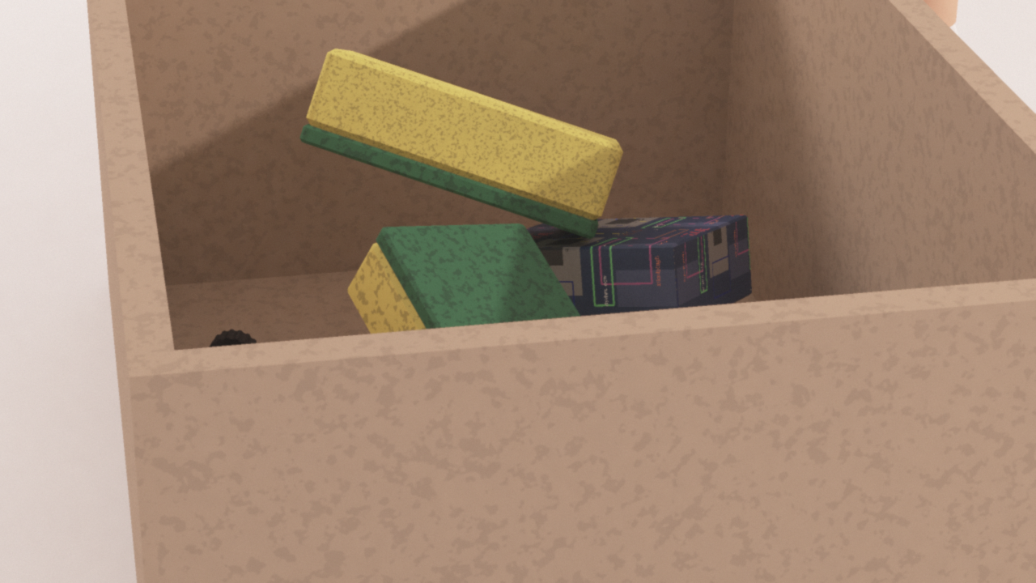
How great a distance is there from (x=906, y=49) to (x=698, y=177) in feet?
0.742

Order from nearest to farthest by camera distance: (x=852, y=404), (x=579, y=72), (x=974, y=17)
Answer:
(x=852, y=404) < (x=579, y=72) < (x=974, y=17)

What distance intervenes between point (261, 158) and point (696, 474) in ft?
1.258

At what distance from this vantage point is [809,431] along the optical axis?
569 millimetres

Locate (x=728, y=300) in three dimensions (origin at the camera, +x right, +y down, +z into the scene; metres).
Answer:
(0.072, 0.003, 0.802)

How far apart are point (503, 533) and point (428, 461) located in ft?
0.094

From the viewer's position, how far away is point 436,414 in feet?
1.792

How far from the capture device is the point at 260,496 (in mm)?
547

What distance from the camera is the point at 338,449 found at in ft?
1.789

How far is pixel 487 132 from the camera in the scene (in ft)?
2.473

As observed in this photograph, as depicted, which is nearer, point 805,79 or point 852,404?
point 852,404

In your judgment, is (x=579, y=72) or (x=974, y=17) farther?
(x=974, y=17)

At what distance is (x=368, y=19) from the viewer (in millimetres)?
893

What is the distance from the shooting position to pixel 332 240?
933 millimetres

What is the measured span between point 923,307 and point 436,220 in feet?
1.314

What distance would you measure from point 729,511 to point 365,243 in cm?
38.6

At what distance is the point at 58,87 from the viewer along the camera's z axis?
43.88 inches

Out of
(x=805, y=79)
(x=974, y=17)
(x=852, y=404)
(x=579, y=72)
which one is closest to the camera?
(x=852, y=404)

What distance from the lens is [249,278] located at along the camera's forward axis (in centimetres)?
93.4

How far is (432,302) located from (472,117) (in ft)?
0.281

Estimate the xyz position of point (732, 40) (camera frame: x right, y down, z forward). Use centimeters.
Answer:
(8.5, -9.9, 92.6)

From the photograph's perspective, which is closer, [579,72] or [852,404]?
[852,404]

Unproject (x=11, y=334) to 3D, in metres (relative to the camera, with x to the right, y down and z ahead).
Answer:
(-0.194, 0.016, 0.897)
